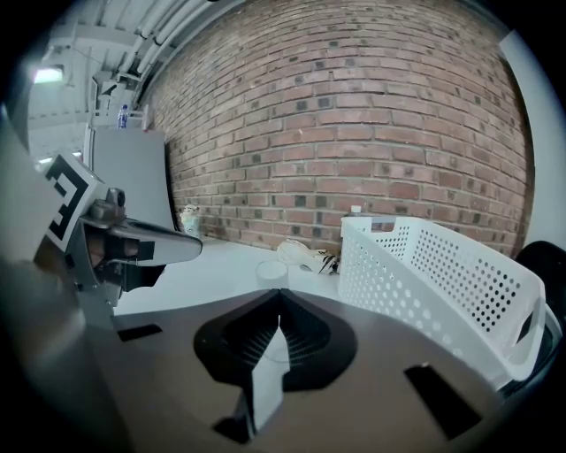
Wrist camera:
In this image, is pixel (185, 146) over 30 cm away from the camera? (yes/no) yes
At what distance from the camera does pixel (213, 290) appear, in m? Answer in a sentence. The distance between the lens and pixel (213, 290) is 0.35 m.
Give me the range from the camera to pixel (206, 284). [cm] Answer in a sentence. Pixel (206, 284) appears at a camera distance of 38 cm.
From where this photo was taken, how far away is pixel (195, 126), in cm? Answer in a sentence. The range from the camera to pixel (195, 126) is 60 cm.
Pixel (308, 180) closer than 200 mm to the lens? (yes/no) no
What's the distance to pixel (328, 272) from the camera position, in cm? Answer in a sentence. The distance between the lens and pixel (328, 272) is 41 cm.
